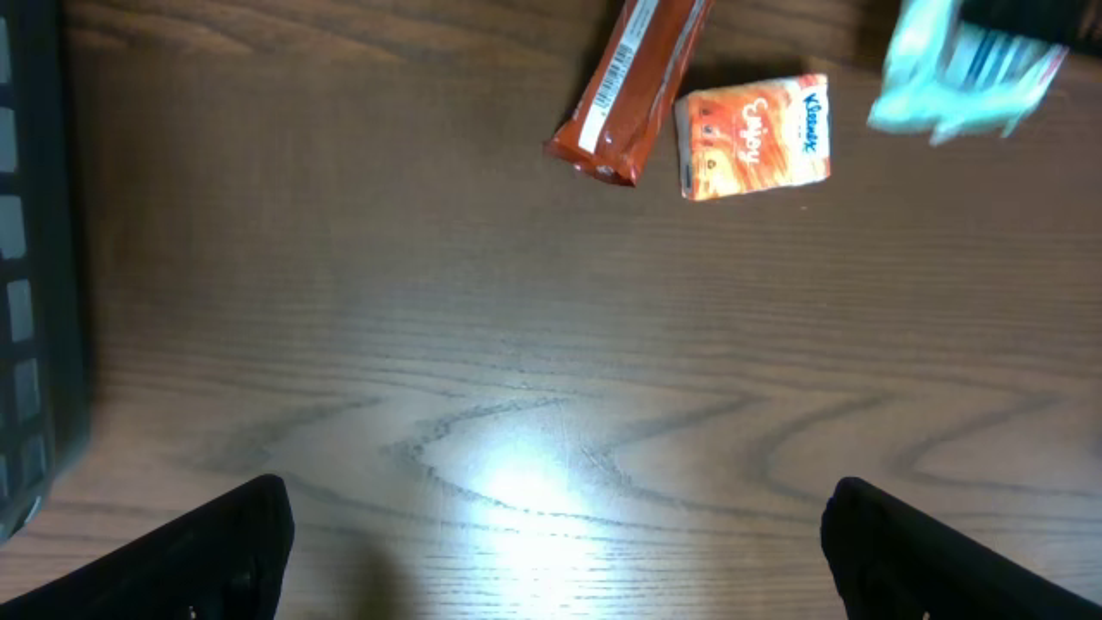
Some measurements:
Edge to edge, the orange tissue pack spans 0.05 metres.
The orange tissue pack has a depth from the camera of 0.28 metres.
Straight-line distance, the orange tissue pack seen at (755,126) to the red-orange snack bar seen at (603,140): 0.08 metres.
